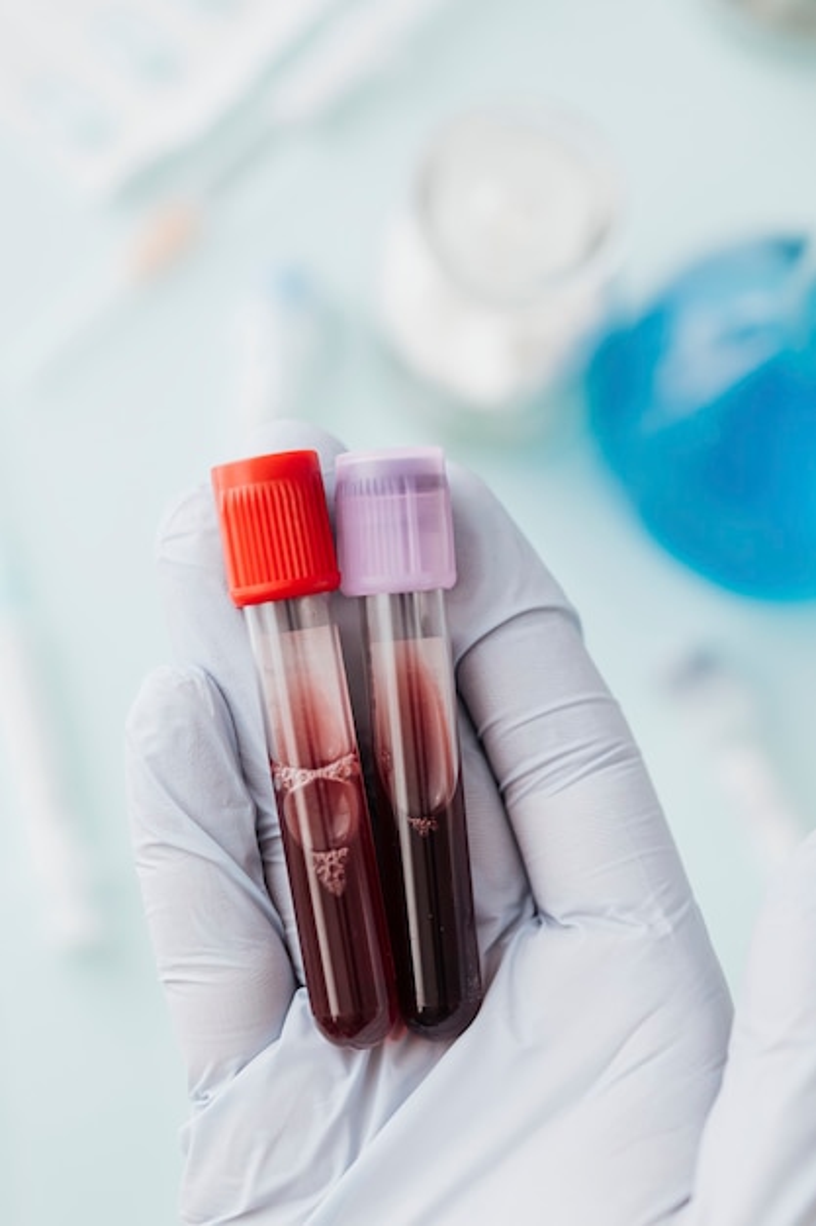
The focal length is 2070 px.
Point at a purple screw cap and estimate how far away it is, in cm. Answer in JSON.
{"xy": [394, 521], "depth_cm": 28.2}
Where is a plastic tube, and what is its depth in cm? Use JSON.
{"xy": [308, 733], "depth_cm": 28.3}
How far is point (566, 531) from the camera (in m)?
0.39
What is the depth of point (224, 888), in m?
0.29
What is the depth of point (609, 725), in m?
0.31
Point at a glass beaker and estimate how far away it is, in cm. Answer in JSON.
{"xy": [501, 261], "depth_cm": 37.1}
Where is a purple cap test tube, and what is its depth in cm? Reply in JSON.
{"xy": [411, 723], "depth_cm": 28.6}
